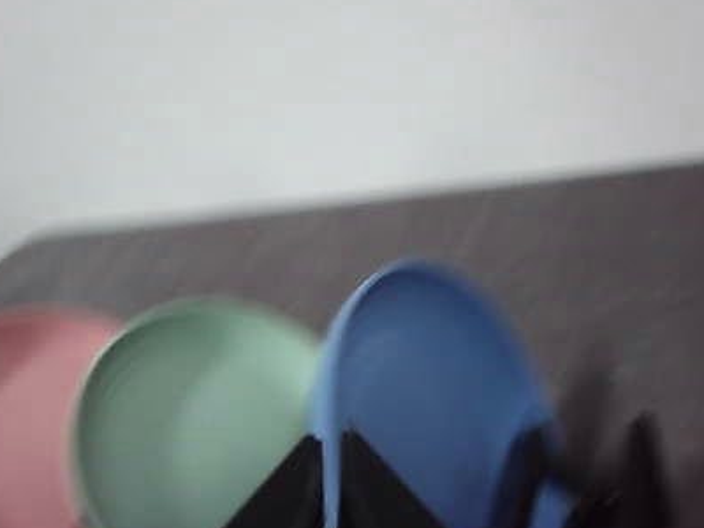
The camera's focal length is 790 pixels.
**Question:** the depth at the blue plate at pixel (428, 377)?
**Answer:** 39.9 cm.

